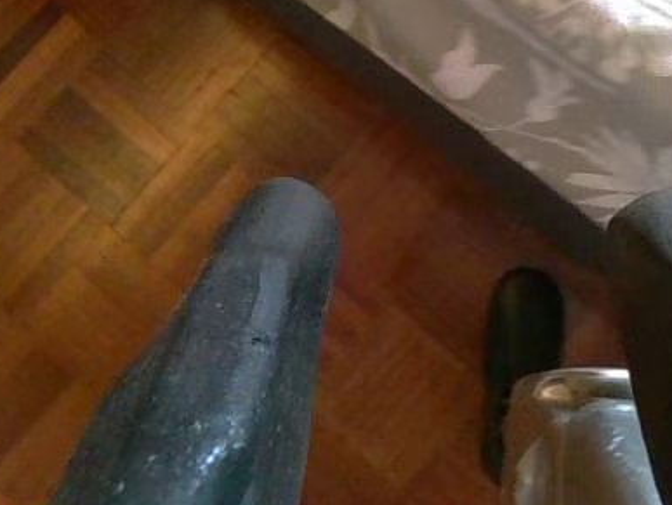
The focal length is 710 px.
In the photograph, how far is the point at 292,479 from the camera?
74 millimetres

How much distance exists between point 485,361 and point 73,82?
0.495m

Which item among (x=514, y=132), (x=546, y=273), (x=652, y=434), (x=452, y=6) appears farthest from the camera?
(x=546, y=273)

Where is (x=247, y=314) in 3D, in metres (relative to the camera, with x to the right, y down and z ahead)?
(-0.008, 0.006, 0.069)

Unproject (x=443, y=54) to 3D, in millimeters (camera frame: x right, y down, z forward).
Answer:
(52, -98, 335)

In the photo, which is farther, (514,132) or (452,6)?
(514,132)

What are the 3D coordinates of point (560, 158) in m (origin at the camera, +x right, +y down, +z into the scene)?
(0.115, -0.048, 0.351)

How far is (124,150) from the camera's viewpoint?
2.364ft

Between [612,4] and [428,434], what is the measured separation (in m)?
0.514

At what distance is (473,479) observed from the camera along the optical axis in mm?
684

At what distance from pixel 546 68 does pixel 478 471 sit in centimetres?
48.4

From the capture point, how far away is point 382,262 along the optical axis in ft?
2.265

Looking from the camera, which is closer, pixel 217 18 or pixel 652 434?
pixel 652 434

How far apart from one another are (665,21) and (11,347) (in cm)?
67.9

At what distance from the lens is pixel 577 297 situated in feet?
2.181

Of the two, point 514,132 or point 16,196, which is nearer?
point 514,132

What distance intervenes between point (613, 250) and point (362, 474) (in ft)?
2.076

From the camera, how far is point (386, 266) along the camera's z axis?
690 mm

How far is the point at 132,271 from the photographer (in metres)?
0.719

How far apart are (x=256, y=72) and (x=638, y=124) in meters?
0.483

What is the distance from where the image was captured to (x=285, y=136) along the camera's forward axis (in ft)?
2.291

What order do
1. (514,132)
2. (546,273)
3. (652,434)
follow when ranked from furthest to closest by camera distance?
(546,273)
(514,132)
(652,434)

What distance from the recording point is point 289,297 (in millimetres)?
73
